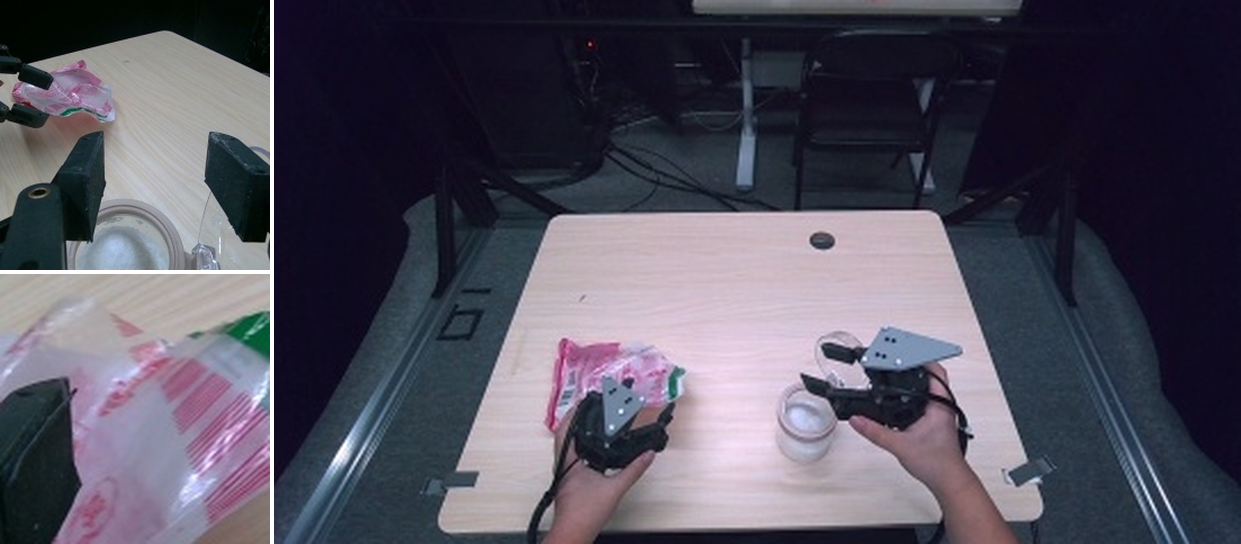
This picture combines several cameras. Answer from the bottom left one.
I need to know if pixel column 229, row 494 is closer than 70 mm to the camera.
No
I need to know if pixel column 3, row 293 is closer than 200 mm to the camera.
No
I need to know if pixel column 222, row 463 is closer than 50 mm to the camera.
No
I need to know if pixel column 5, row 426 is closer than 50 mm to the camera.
No
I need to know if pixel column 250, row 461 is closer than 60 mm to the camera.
No
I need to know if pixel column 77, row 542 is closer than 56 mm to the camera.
No
